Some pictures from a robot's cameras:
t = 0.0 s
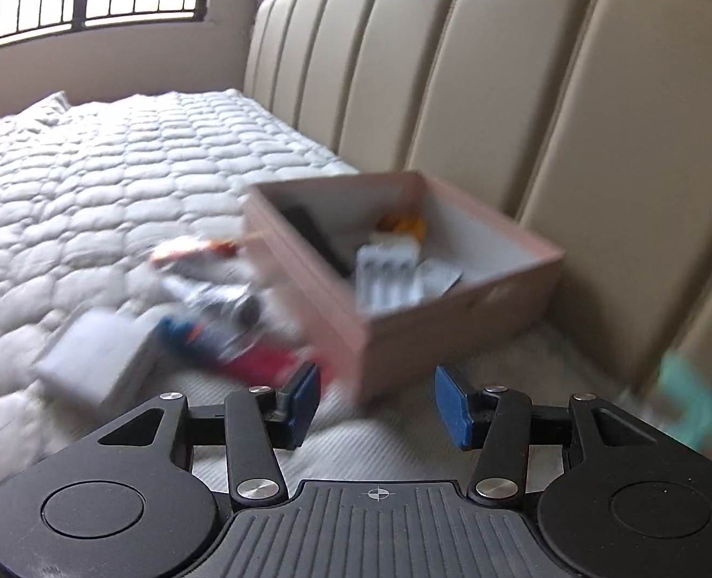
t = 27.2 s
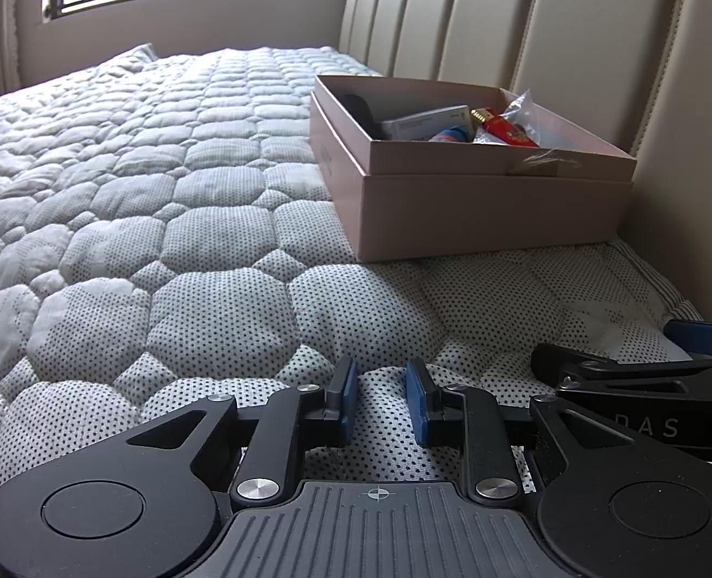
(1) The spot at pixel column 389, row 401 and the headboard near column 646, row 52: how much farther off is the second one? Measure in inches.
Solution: ~2.3 inches
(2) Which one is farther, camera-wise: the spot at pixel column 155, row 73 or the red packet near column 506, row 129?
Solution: the spot at pixel column 155, row 73
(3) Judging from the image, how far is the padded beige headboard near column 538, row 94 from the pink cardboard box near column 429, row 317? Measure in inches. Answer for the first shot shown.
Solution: ~9.4 inches
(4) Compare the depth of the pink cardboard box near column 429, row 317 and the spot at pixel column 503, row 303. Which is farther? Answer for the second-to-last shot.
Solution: the spot at pixel column 503, row 303
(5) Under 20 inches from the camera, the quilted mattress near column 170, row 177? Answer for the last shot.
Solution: yes
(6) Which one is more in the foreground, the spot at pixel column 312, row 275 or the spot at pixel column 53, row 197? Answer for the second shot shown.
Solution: the spot at pixel column 312, row 275
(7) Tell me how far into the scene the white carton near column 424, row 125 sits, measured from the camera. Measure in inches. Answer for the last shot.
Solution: ~12.1 inches
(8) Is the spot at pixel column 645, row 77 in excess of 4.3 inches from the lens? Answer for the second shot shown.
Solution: yes
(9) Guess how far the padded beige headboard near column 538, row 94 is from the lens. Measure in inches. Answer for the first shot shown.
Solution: ~12.0 inches
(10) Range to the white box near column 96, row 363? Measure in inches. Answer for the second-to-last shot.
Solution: ~7.9 inches
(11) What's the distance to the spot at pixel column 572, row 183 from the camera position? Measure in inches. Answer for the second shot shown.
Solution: ~8.5 inches
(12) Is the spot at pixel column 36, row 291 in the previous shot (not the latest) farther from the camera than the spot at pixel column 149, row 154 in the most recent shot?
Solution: no
